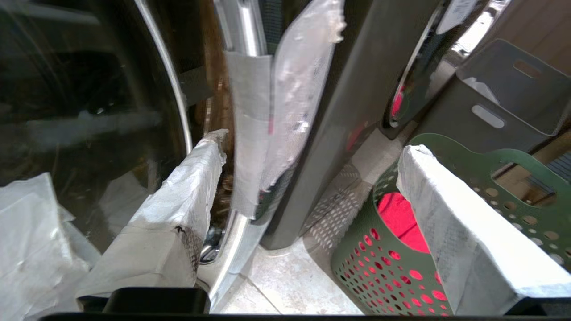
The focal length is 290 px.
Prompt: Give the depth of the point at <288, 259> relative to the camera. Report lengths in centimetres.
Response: 66.4

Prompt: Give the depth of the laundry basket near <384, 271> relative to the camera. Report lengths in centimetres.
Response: 46.2

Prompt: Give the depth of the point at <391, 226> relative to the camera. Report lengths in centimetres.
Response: 57.8

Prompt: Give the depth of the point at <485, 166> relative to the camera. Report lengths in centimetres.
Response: 51.4

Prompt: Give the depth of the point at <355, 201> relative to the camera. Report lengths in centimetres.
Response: 80.0

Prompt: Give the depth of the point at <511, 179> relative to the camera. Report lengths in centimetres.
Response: 78.8

